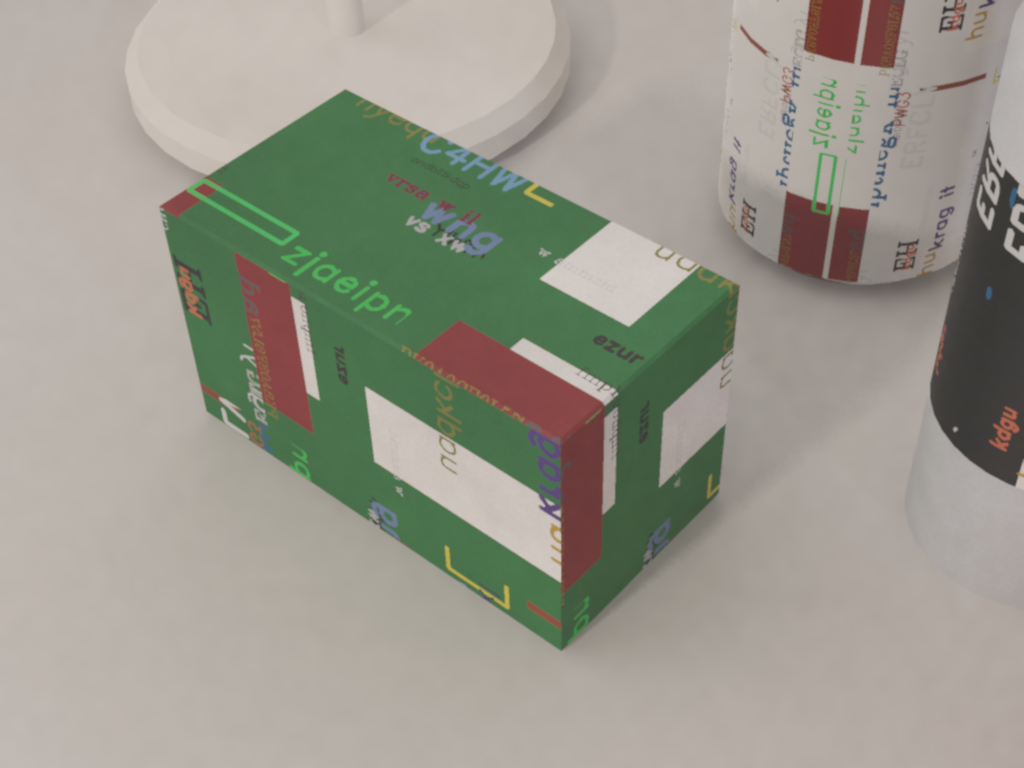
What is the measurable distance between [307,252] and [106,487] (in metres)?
0.10

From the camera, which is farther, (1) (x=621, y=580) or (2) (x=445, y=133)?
(2) (x=445, y=133)

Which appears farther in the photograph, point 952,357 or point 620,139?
point 620,139

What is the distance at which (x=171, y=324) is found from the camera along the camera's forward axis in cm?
45.5

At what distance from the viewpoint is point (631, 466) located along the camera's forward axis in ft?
1.15

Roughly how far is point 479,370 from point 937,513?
12.2 centimetres

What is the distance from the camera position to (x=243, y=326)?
1.261ft

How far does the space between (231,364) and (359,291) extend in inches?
2.48

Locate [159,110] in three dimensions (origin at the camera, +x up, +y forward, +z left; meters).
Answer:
(0.088, 0.505, 0.114)

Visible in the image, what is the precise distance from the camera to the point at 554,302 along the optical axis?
13.74 inches

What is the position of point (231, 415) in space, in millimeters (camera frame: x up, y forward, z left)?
(-8, 419, 75)

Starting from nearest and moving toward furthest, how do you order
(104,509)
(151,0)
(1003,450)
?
(1003,450), (104,509), (151,0)

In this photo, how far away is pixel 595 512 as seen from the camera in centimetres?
34.8

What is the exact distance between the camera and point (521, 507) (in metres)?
0.34

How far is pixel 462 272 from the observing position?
35.7 cm

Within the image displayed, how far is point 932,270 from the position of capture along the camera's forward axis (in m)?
0.45

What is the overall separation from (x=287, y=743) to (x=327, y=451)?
7.5cm
